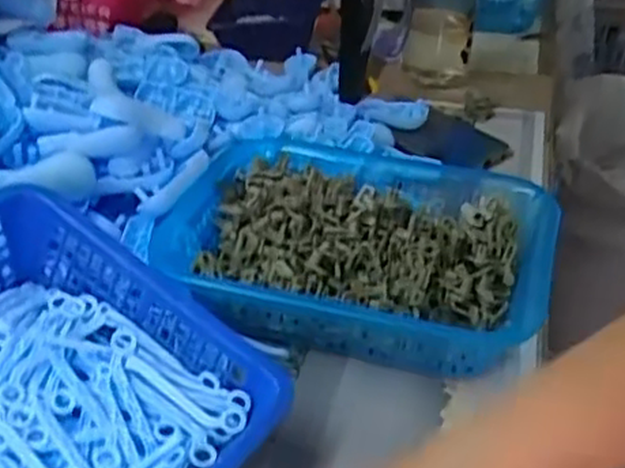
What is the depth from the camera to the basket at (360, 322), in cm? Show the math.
Edges: (154, 229), (551, 299)
Real size parallel to the image plane ≈ 28.1 cm
Size in the image = √((551 − 154)² + (299 − 229)²) = 403 px
Focal length ≈ 780 px
Distance from the camera = focal length × real size ÷ size in the image = 780 × 28.1 ÷ 403 = 54.4 cm
